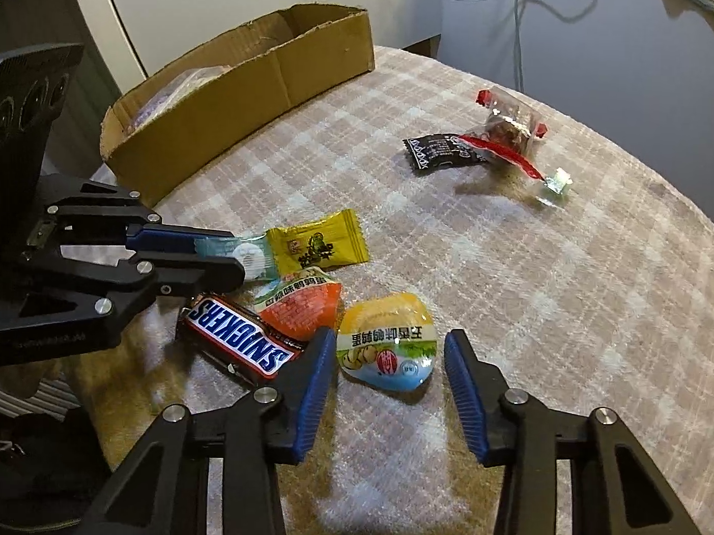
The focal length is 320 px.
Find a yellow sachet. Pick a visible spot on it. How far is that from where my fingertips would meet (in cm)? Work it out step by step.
Where the fingertips would meet: pixel (389, 344), depth ~ 12.9 cm
Yellow sachet: pixel (329, 241), depth ~ 15.5 cm
Ahead = object depth - fingertip depth = 15.5 - 12.9 = 2.6 cm
Right of the fingertips ~ -2.9 cm
Down from the fingertips ~ -4.4 cm
Distance = sqrt(ahead**2 + right**2 + down**2) = sqrt(2.6**2 + (-2.9)**2 + (-4.4)**2) = 5.9 cm
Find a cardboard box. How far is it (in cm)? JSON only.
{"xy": [287, 55], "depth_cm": 19.8}
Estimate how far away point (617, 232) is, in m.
0.155
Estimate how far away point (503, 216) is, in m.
0.168
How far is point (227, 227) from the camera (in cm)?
18.0
